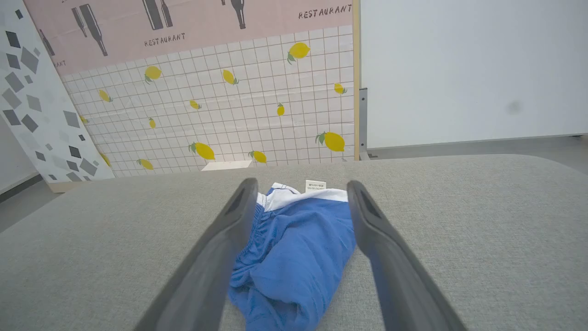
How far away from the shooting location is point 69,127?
3.525 ft

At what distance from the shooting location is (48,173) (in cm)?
127.0

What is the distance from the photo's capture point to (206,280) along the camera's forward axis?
61 mm

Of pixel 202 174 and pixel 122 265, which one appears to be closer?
pixel 122 265

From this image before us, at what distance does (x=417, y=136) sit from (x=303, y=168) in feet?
2.838

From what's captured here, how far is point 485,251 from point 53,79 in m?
1.532

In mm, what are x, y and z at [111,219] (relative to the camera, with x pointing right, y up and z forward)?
(-298, -91, 361)

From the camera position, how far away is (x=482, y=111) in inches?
38.66

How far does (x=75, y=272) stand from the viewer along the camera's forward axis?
268 mm

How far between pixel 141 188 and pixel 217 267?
48.6 cm

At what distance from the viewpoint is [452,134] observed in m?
1.047

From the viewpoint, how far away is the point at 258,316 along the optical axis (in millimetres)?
177

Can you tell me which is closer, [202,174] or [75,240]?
[75,240]

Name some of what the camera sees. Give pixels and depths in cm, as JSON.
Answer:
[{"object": "garment", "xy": [294, 248], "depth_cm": 19.2}]

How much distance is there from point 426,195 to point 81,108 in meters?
1.395

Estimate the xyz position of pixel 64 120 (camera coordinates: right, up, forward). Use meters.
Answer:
(-1.123, 0.214, 1.057)

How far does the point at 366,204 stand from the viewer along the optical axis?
9.3 cm
